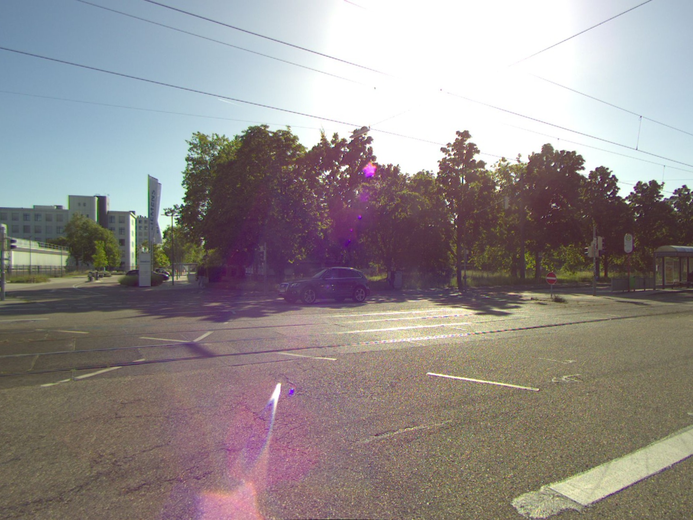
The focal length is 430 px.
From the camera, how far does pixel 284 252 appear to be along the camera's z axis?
35807mm

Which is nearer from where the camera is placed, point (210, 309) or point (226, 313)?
point (226, 313)

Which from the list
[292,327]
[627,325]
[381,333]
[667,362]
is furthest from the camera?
[627,325]

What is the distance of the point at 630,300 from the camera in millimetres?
18931

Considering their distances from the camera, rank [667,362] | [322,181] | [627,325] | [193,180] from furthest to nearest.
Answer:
1. [193,180]
2. [322,181]
3. [627,325]
4. [667,362]

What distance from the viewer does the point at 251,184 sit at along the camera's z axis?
31038 millimetres

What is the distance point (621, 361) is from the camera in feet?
23.0

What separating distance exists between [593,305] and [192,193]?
127ft

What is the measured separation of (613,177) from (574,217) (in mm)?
13132

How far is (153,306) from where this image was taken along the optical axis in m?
15.0

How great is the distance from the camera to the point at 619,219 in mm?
49667

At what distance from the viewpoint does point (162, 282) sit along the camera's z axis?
118 ft

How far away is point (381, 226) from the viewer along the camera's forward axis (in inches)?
1883

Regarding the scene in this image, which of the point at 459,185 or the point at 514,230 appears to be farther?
the point at 514,230

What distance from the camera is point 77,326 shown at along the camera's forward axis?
31.2ft

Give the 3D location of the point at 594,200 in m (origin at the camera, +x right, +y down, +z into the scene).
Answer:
(28.77, -6.63, 50.29)

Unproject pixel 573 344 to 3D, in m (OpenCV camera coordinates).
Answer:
(4.43, 1.58, 8.44)

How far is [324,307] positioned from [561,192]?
37.0 metres

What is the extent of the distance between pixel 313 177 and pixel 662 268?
84.6ft

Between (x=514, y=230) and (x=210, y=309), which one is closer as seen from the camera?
(x=210, y=309)

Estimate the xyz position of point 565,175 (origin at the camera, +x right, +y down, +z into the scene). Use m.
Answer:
(21.40, -8.00, 42.46)

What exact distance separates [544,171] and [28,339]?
44.7m

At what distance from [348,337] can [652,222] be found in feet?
214
